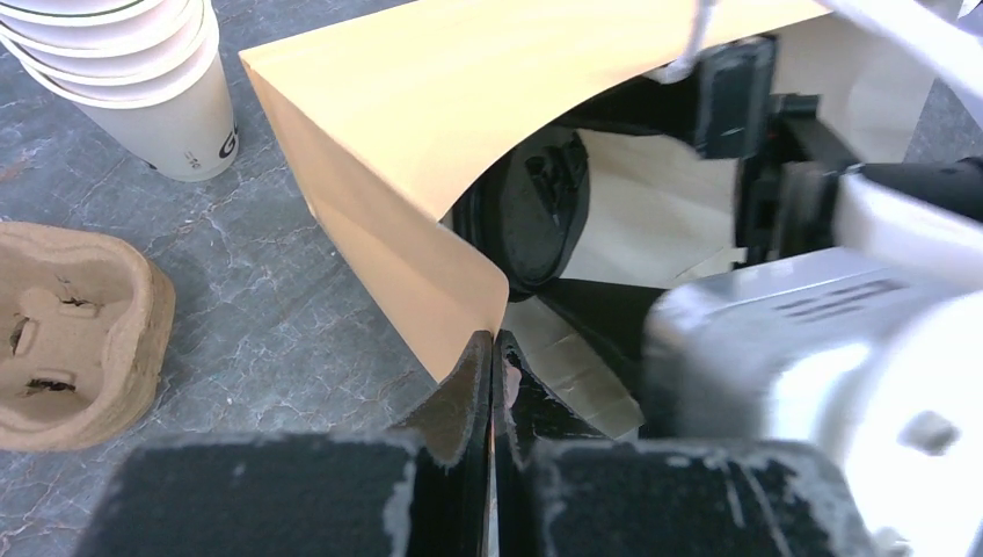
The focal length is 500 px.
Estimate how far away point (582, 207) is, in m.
0.252
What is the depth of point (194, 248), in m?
0.333
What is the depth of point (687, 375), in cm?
6.9
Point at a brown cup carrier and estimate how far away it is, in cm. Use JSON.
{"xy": [87, 296], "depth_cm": 27.3}
